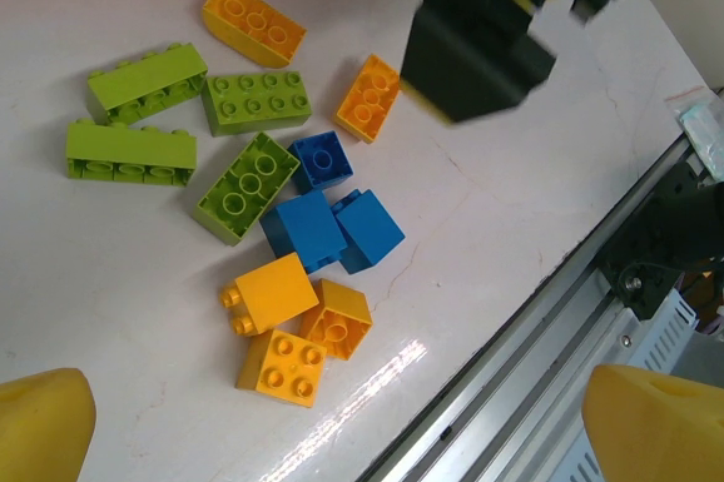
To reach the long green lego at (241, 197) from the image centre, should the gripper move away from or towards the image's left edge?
towards

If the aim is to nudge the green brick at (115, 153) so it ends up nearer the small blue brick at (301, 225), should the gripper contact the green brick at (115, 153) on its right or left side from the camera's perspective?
left

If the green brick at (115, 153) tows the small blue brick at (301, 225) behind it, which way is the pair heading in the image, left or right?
left

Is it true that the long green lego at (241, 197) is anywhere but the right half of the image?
yes

